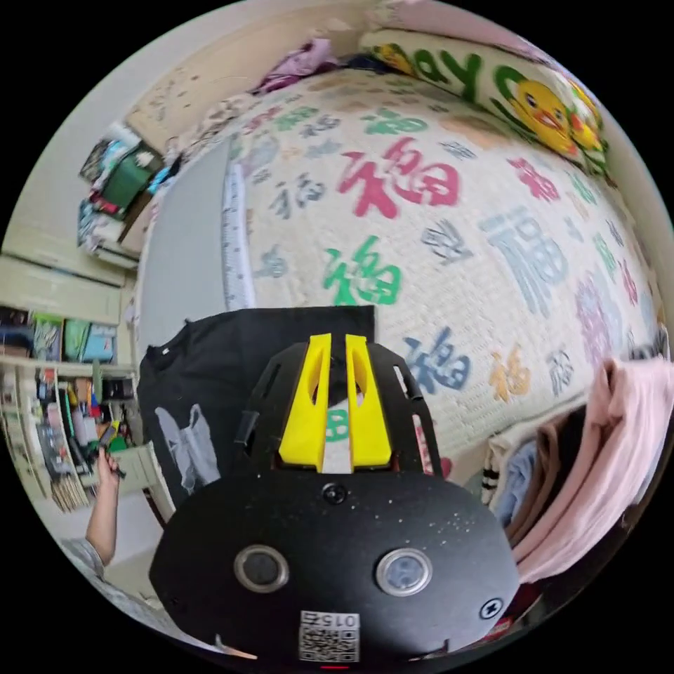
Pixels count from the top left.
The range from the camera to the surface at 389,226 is 11 inches.
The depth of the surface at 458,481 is 9 inches.
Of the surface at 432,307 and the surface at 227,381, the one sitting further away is the surface at 227,381.
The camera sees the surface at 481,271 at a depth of 10 inches.
